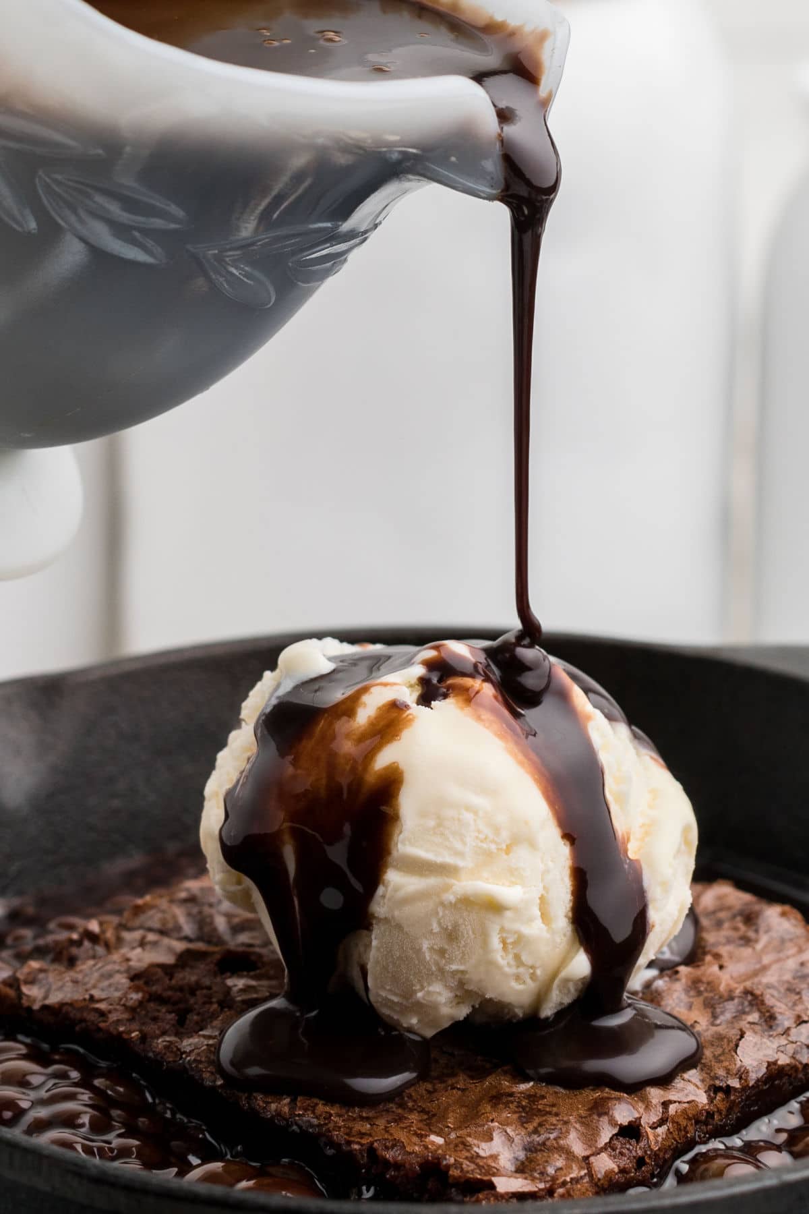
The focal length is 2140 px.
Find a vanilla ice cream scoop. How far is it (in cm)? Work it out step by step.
Position in the image: (449, 831)
Opposite edges: (212, 773), (689, 890)
Span in the image = √((689 − 212)² + (890 − 773)²) = 491 px
Real span ≈ 6.3 cm
Distance from the camera = focal length × real span ÷ span in the image = 2140 × 6.3 ÷ 491 = 27.5 cm
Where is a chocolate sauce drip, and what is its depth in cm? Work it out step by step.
Position in the image: (526, 245)
Opposite edges: (517, 61), (526, 639)
Span in the image = √((526 − 517)² + (639 − 61)²) = 578 px
Real span ≈ 7.0 cm
Distance from the camera = focal length × real span ÷ span in the image = 2140 × 7.0 ÷ 578 = 25.9 cm
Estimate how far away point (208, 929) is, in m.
0.316
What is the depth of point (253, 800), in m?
0.277
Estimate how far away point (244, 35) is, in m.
0.264
